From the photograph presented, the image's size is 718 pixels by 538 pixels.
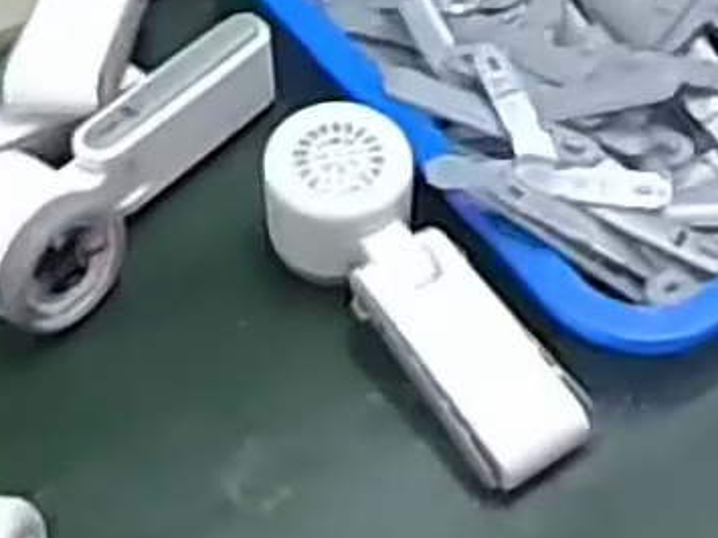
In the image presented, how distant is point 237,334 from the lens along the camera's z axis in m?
0.564

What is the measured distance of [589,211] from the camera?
538mm

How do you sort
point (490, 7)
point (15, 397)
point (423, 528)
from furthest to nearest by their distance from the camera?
1. point (490, 7)
2. point (15, 397)
3. point (423, 528)

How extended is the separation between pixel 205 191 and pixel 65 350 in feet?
0.301

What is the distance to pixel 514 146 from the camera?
56.0 cm

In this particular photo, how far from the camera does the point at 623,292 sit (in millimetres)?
523

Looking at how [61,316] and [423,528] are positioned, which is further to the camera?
[61,316]

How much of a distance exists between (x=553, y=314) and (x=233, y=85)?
0.181 metres

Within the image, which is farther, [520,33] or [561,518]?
[520,33]

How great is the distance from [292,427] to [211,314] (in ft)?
0.219

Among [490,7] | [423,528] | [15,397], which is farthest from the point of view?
[490,7]

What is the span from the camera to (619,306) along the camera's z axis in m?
0.520

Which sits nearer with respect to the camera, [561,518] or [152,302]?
[561,518]

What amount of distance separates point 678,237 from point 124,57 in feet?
0.828

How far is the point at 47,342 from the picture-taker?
0.563m

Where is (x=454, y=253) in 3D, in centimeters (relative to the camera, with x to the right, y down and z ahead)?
(3.7, -0.6, 53.7)

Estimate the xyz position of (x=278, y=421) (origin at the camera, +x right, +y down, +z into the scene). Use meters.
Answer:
(-0.031, 0.059, 0.537)

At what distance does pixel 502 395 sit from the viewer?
50.7cm

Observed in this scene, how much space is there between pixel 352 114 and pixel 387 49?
0.233ft

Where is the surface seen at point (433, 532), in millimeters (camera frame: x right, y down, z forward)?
(27, 95, 501)

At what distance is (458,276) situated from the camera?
53.2 cm

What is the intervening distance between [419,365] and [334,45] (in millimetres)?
166

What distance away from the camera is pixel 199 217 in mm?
597
